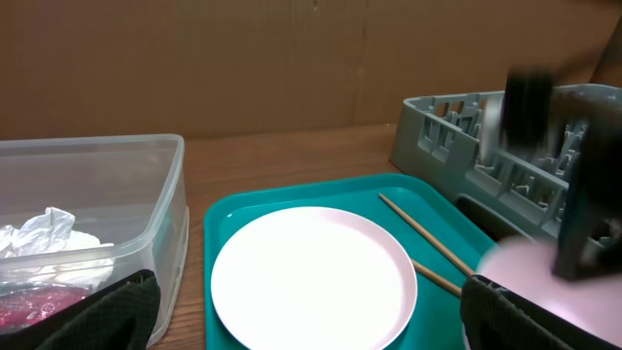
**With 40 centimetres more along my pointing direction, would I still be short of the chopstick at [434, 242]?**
nope

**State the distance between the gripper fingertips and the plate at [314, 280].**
0.218 metres

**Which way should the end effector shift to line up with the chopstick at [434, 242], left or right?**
right

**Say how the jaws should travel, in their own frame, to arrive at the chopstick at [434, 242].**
right 0.139 metres, then down 0.152 metres, then forward 0.216 metres

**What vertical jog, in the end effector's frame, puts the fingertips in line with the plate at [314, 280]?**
down 0.151 metres

